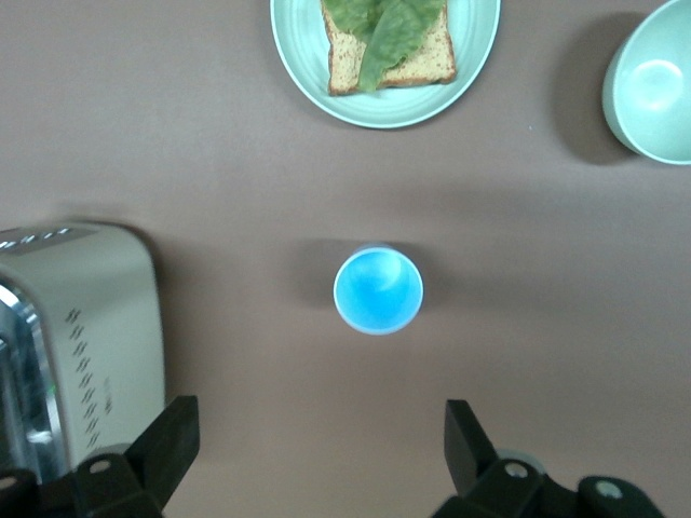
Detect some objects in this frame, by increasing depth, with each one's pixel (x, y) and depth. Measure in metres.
1. white toaster: [82, 371], 0.316 m
2. green lettuce leaf: [392, 30], 0.349 m
3. bread slice: [434, 62], 0.371 m
4. mint green plate: [299, 33], 0.376 m
5. mint green bowl: [647, 94], 0.385 m
6. blue cup: [378, 290], 0.441 m

